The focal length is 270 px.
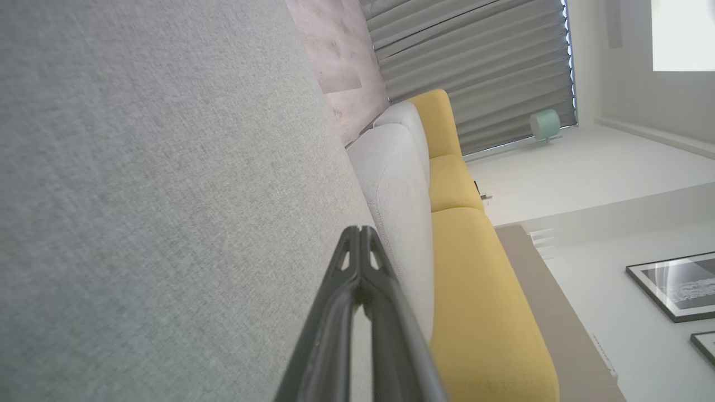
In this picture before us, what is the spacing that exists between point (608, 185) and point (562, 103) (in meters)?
1.73

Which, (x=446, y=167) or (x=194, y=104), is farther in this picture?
(x=446, y=167)

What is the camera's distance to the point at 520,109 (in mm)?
3176

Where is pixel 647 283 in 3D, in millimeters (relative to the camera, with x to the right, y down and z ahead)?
(1516, 369, 1344)

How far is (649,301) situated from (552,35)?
9.413 ft

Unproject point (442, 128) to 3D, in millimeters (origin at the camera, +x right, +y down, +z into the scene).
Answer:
(837, -830, 2664)

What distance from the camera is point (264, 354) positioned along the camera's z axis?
15.5 cm

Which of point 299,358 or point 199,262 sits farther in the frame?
point 199,262

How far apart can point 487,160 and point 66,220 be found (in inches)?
136.34

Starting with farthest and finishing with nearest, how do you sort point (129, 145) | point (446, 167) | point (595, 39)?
point (595, 39)
point (446, 167)
point (129, 145)

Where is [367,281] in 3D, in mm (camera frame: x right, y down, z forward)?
(3, 19, 76)

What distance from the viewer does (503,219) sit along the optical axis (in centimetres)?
193.7

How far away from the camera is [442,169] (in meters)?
2.34

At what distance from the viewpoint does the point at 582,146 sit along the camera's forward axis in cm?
258.0

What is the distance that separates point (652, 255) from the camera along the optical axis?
4.955ft

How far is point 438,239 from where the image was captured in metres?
1.43

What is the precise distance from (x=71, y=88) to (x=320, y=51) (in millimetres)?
1604

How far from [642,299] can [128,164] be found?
202.3 centimetres

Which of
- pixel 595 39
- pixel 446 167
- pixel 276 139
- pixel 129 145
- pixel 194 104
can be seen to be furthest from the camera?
pixel 595 39

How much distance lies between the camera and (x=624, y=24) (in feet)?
7.48

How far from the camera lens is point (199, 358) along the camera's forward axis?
12.3 cm

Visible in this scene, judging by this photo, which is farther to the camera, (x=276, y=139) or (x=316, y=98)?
(x=316, y=98)

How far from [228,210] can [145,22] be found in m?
0.10
